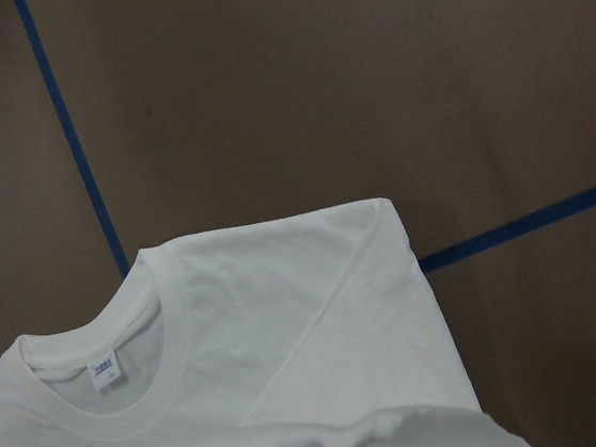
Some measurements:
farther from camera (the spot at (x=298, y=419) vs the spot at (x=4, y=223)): the spot at (x=4, y=223)
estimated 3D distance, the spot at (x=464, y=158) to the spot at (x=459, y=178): 1.3 centimetres
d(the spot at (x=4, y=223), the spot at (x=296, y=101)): 27.8 centimetres
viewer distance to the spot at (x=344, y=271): 33.5 centimetres
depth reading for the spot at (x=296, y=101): 34.4 centimetres
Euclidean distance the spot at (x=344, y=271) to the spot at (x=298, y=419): 11.0 centimetres
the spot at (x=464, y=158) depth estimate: 31.2 centimetres
